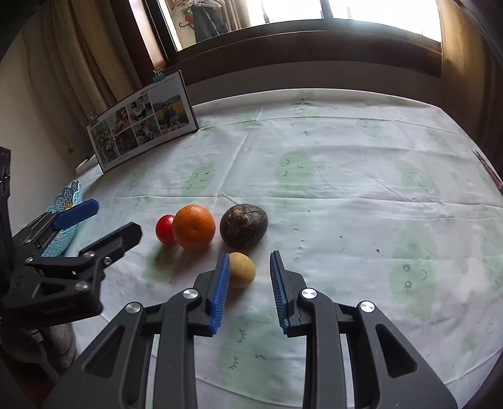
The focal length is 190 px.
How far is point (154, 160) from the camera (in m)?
0.336
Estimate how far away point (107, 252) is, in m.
0.097
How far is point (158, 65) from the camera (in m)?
0.621
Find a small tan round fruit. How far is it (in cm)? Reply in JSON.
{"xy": [241, 277], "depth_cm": 12.8}
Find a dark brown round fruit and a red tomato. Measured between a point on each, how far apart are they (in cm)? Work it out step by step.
Dark brown round fruit: pixel (243, 225), depth ≈ 15.3 cm
Red tomato: pixel (165, 223), depth ≈ 17.4 cm
Offset across the image ≈ 7.7 cm
Depth offset = 17.4 - 15.3 = 2.1 cm
Distance = sqrt(offset across the image^2 + depth offset^2) = sqrt(7.7^2 + 2.1^2) = 8.0 cm
